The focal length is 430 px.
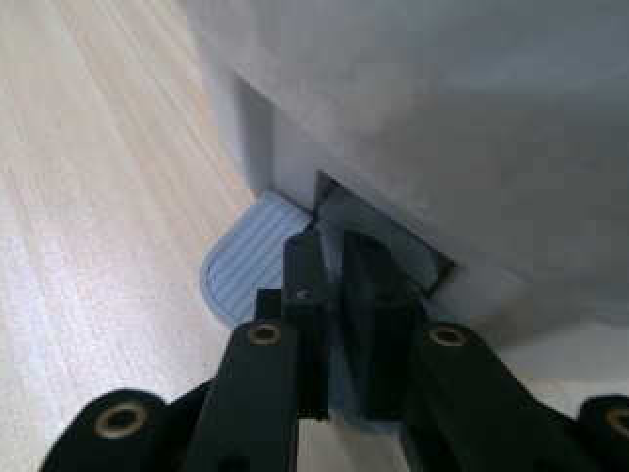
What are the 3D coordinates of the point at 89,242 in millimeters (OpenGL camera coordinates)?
(-68, -2, -124)

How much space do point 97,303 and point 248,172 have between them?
5.7 cm

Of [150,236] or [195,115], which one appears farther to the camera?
[195,115]

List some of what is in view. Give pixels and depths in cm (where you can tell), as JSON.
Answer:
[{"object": "grey ribbed pedal", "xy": [252, 256], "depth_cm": 10.8}, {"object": "bin", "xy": [480, 118]}]

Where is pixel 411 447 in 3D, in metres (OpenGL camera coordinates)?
(0.015, -0.034, -0.069)

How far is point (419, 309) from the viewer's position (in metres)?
0.078

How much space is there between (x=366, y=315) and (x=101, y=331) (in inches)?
3.13

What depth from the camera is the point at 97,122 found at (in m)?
0.142

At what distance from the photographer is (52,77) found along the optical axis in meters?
0.149

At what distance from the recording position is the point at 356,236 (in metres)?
0.095

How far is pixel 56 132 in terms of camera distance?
13.9 cm

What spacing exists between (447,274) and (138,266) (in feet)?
0.281

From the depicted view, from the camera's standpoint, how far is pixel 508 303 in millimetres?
91

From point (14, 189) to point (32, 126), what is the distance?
25 millimetres

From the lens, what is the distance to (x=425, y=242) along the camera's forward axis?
90 millimetres

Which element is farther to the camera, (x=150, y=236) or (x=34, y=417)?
(x=150, y=236)

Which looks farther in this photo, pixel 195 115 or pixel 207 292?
pixel 195 115

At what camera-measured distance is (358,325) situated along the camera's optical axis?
0.080 metres
